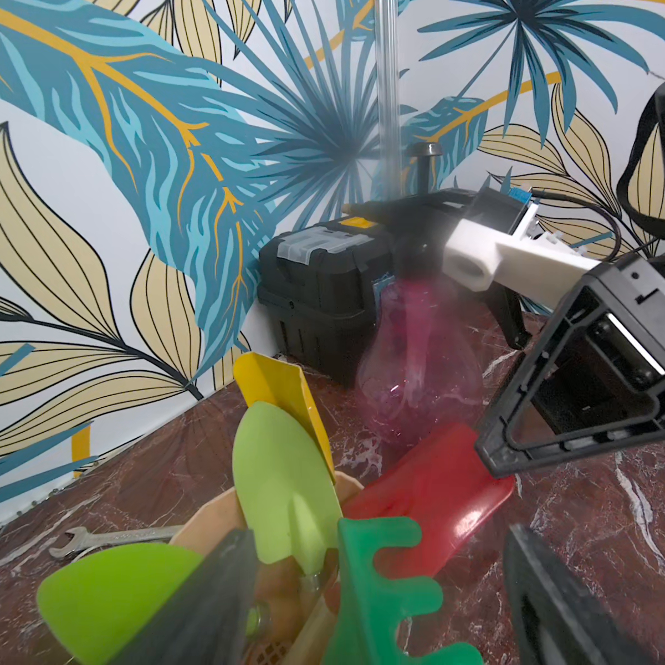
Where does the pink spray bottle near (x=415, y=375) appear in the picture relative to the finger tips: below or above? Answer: above
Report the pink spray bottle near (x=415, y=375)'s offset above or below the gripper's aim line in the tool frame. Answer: 13.7cm down
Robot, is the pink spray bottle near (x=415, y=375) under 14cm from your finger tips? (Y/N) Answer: N
